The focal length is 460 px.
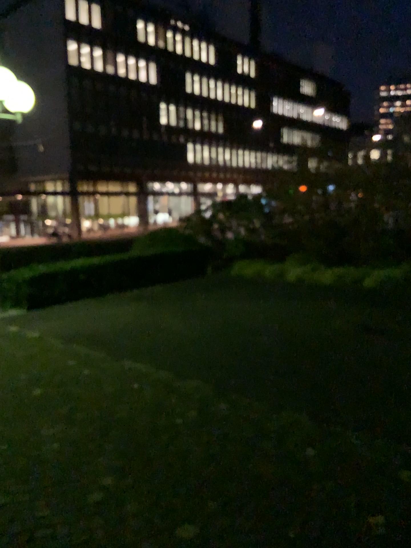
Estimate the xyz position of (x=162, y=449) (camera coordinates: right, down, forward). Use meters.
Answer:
(-0.27, 1.18, 3.03)

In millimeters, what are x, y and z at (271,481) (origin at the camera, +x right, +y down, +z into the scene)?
(381, 1211, 2635)

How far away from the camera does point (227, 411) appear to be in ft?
11.8

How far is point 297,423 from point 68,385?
6.89ft

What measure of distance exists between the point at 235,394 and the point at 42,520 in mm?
1906

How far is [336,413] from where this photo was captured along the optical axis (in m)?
3.50

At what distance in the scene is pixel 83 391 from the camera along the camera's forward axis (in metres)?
4.07

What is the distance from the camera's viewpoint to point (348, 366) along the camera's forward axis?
450 centimetres

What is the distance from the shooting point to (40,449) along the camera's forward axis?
307 centimetres

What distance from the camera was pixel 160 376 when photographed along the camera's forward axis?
4.39 meters

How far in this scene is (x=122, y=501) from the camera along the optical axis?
98.8 inches

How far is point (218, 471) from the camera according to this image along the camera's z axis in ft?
9.05

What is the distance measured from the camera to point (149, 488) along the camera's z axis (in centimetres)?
261

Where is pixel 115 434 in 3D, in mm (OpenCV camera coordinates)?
(-624, 1168, 3258)
